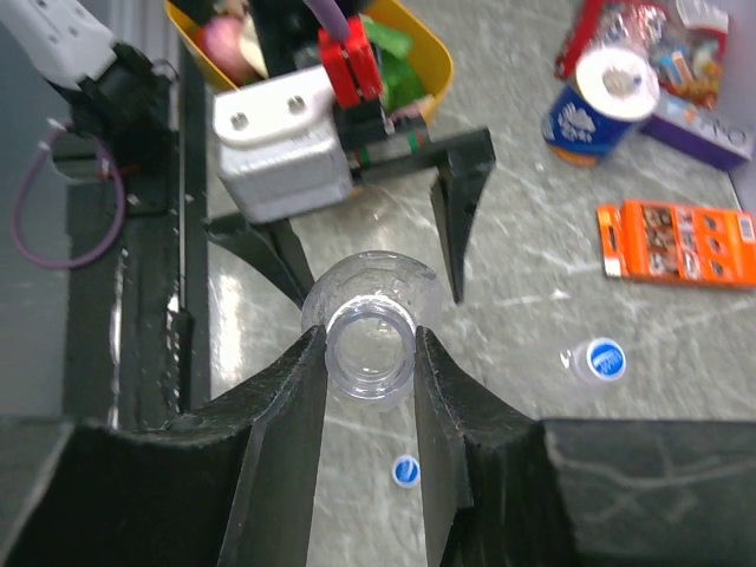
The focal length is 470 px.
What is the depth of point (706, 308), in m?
0.582
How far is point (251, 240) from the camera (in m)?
0.222
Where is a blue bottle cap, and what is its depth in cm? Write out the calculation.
Pixel: (405, 471)
Edges: (406, 456), (406, 488)
Apparent size = 488 - 456 = 32 px
Real size: about 3.2 cm
Distance = focal length * real size / apparent size = 470 * 3.2 / 32 = 47.0 cm
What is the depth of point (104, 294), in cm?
51.7
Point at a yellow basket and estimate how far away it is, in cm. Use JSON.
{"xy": [429, 58], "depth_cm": 53.8}
